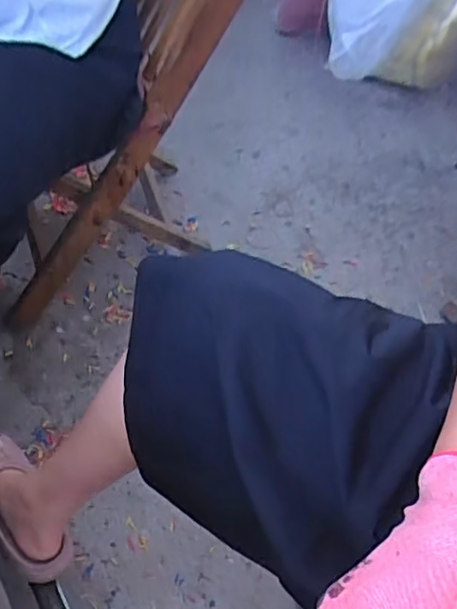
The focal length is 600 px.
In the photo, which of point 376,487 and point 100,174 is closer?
point 376,487

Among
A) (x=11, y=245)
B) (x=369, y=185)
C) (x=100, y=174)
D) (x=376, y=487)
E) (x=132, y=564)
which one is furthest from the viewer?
(x=369, y=185)

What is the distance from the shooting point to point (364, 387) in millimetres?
472

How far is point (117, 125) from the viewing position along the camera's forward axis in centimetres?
86.9

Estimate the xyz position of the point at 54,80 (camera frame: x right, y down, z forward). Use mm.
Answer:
(-221, -272, 793)

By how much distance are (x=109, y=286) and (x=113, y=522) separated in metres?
0.466

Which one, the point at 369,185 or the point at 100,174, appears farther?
the point at 369,185

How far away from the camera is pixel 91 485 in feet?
2.077

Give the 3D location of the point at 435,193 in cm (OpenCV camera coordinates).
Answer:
(40.4, -20.5, 130.4)

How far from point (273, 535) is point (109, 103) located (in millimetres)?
619

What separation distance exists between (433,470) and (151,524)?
25.82 inches

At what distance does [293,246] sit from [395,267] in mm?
194

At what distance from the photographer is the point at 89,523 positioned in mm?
886

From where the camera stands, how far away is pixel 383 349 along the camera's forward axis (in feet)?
1.582

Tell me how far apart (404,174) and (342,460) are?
959 millimetres

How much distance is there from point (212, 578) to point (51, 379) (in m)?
0.450

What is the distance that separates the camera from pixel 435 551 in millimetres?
280

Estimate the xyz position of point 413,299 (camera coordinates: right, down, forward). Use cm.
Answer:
(33.3, 0.2, 115.4)

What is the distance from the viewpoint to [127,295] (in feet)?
3.807

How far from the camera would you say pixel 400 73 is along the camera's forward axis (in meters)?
1.379

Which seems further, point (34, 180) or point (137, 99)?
point (137, 99)

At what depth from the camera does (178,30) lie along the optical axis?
0.855 metres

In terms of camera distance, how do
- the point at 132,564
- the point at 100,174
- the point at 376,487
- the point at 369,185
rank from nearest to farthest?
the point at 376,487, the point at 132,564, the point at 100,174, the point at 369,185
